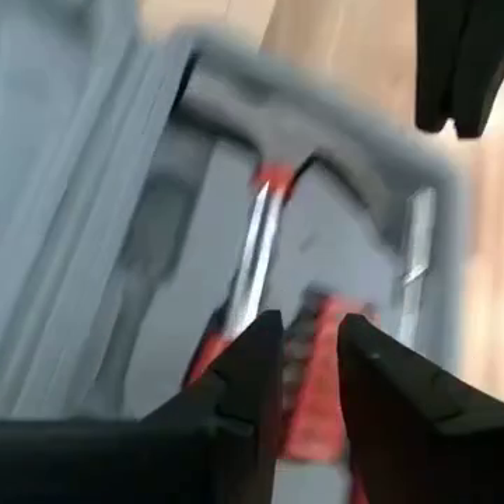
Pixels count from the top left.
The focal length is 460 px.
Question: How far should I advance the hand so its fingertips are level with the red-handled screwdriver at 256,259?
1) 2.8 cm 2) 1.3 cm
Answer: 1)

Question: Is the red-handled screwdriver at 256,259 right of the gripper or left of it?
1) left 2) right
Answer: 1)

